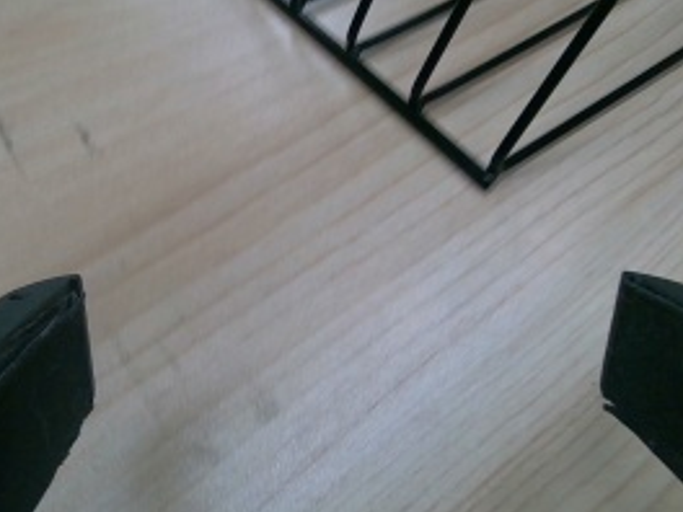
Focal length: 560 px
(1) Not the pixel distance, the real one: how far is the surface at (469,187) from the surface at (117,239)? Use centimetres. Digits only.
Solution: 10
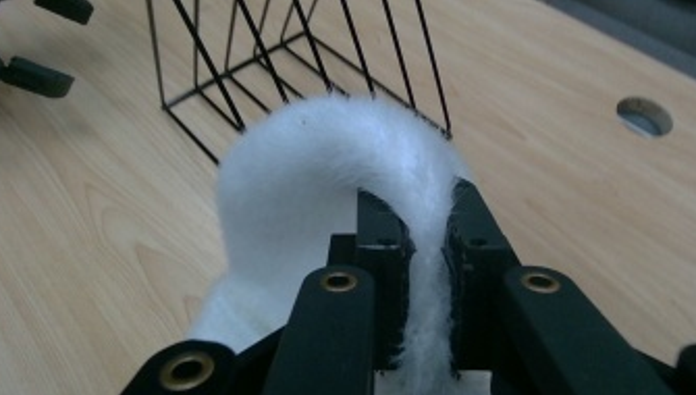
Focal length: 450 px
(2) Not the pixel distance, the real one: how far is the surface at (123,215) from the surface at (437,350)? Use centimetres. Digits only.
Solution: 31
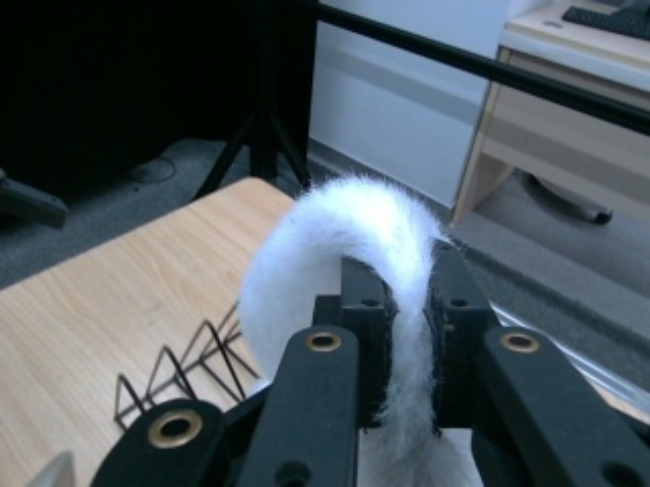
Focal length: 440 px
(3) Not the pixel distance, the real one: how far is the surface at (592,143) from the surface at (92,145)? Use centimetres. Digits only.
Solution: 157
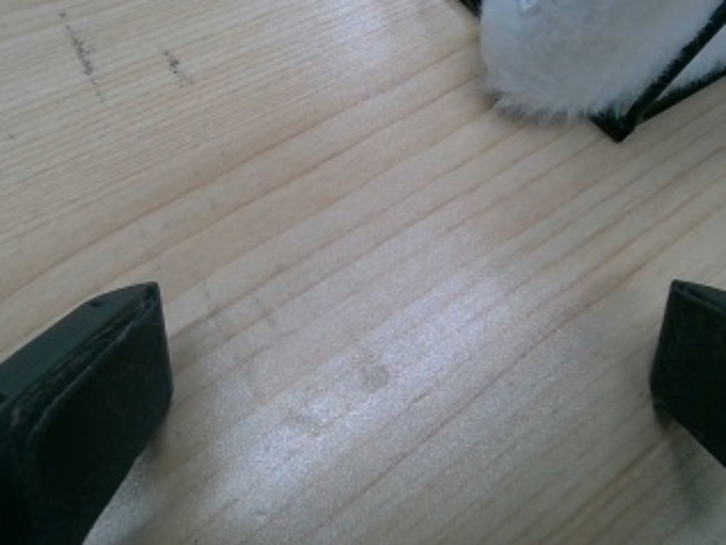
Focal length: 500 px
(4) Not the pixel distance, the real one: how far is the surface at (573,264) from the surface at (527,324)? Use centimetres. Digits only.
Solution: 2
